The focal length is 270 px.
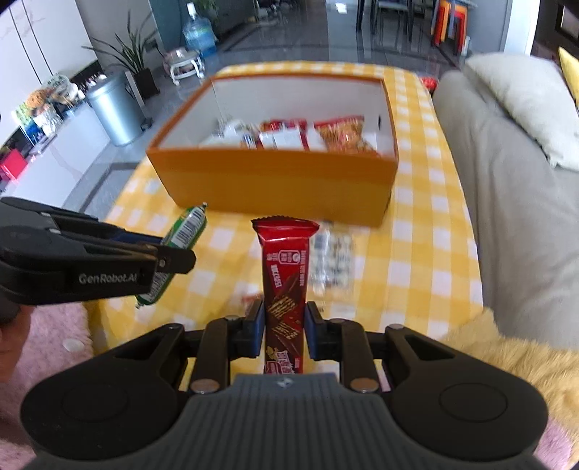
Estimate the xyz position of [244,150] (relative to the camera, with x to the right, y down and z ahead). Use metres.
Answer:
(-0.043, -0.096, 0.267)

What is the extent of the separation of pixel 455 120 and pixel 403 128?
341 mm

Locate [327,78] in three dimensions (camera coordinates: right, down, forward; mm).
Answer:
(65, -260, 365)

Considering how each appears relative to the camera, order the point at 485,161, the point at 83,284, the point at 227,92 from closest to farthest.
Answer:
the point at 83,284 → the point at 227,92 → the point at 485,161

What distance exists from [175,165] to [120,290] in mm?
243

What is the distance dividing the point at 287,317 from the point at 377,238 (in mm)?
222

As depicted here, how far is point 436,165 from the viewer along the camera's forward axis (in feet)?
1.26

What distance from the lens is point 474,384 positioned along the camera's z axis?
0.05m

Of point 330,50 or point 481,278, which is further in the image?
point 330,50

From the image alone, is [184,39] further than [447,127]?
Yes

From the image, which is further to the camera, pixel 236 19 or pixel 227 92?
pixel 236 19

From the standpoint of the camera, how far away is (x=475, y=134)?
0.51m

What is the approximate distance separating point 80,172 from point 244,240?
1453mm

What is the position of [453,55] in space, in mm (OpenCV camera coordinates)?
(1611, -1811, 1747)

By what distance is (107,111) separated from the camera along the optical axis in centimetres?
107.9

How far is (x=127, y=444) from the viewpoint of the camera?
3.4 cm

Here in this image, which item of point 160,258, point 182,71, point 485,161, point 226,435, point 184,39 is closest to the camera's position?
point 226,435

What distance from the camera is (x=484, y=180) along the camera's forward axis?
46.2 cm

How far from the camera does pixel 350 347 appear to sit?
76 mm

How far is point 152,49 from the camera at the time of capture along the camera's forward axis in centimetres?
167.3

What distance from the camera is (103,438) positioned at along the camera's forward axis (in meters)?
0.03

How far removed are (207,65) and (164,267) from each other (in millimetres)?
2320

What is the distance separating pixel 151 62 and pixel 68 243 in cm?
251.4
